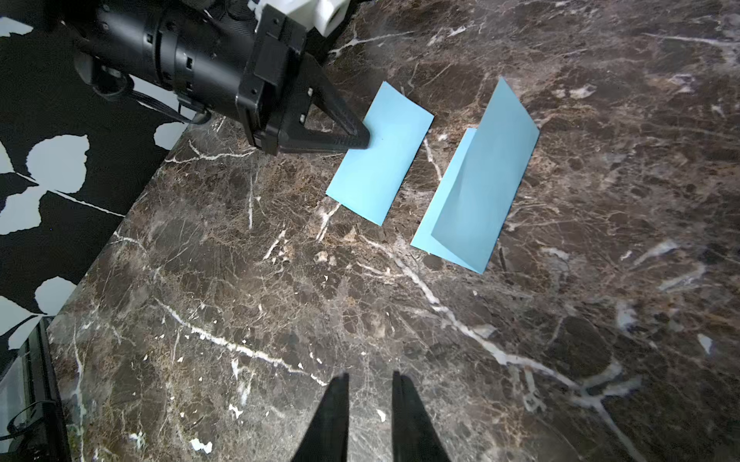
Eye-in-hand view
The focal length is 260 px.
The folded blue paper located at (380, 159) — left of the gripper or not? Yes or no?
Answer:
no
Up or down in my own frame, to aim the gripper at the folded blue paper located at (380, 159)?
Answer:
up
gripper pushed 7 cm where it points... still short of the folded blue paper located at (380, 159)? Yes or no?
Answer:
yes
